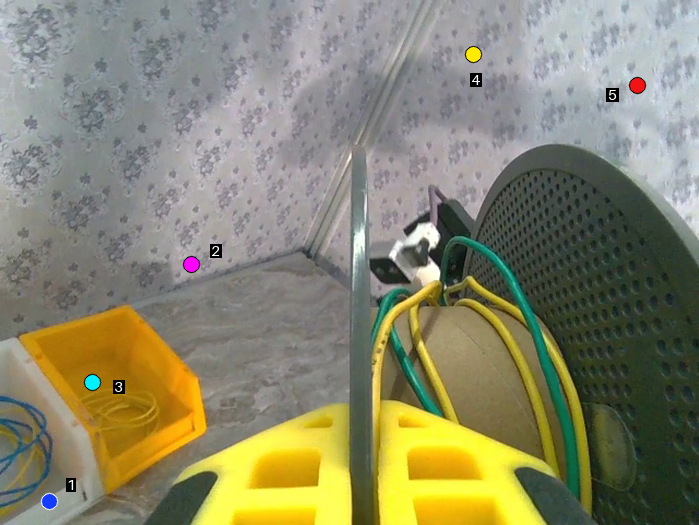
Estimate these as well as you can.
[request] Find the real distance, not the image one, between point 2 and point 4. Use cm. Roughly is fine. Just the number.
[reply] 62
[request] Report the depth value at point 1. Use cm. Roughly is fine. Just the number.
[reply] 37
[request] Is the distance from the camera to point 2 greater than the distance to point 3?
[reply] Yep.
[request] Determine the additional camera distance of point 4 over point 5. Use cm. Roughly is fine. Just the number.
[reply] 11
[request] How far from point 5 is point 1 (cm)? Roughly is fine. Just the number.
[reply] 89
